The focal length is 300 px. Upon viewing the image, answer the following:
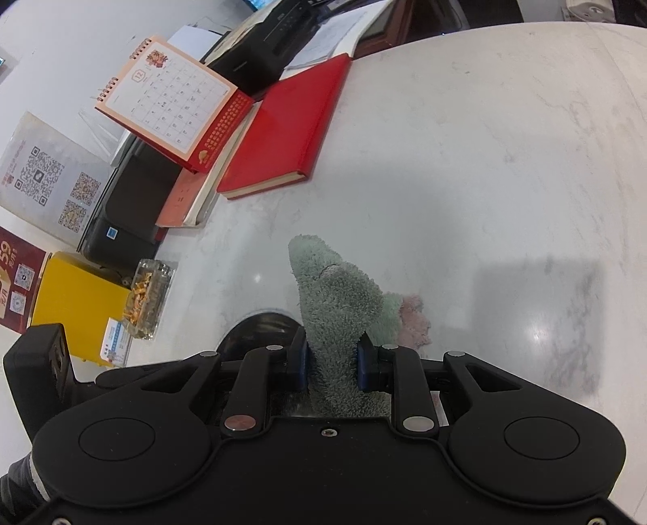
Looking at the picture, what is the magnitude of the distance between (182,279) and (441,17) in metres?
1.547

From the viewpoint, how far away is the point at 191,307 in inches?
15.79

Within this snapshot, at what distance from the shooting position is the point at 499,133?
0.214m

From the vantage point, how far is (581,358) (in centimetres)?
12.5

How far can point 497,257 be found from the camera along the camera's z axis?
0.602 feet

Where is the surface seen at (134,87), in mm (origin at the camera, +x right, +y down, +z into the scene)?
(-323, -296, 360)

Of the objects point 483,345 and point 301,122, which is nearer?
point 483,345

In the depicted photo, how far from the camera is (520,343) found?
15.4cm

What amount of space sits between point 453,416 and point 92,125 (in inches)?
37.84

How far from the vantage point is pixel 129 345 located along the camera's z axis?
1.695 feet

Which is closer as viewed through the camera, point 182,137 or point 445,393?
point 445,393

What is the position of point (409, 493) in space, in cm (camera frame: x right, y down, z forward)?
(1.4, 3.8, 3.9)

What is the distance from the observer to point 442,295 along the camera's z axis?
199mm

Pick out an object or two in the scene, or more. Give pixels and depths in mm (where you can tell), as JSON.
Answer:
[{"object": "bowl", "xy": [263, 327]}, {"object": "cloth", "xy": [336, 315], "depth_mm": 117}]

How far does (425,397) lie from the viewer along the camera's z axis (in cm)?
6.7

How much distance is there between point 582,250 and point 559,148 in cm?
9.0

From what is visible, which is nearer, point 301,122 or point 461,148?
point 461,148

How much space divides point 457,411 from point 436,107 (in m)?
0.293
